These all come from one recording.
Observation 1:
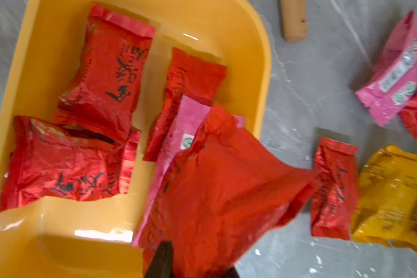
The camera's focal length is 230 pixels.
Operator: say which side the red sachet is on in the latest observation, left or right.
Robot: left
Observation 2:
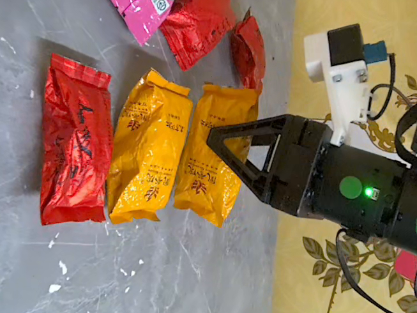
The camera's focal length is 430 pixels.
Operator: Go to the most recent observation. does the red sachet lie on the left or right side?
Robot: left
